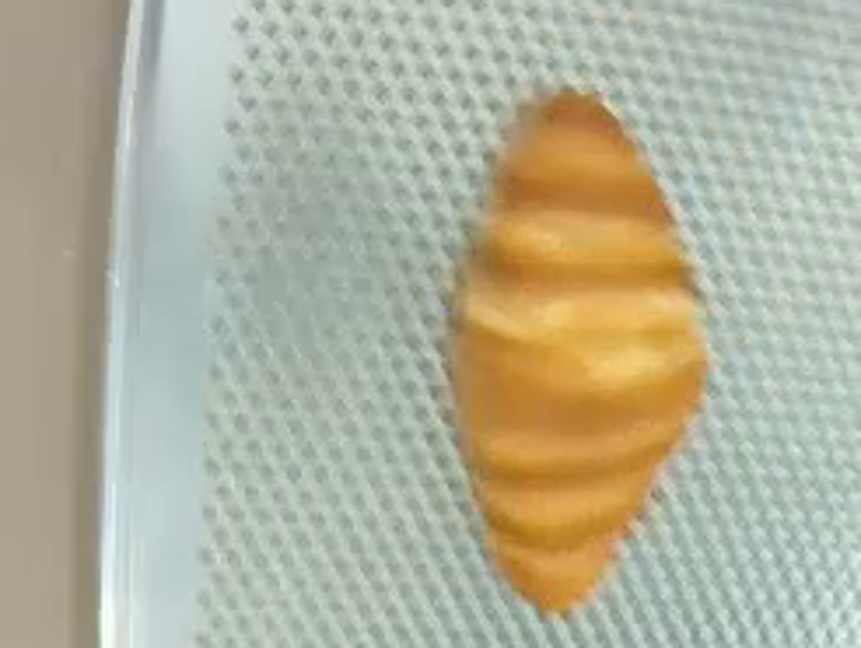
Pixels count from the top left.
If the centre marker had to be moved to sit on the tray near <831, 71>, should the marker go left or right?
a. left
b. right

b

Standing equally far from each, which of the golden croissant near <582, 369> or the tray near <831, 71> would call for the longer focal length to fill the shot?
a. the tray
b. the golden croissant

b

Moving the golden croissant which way, left or right, would make it less off-centre in the picture?
a. right
b. left

b

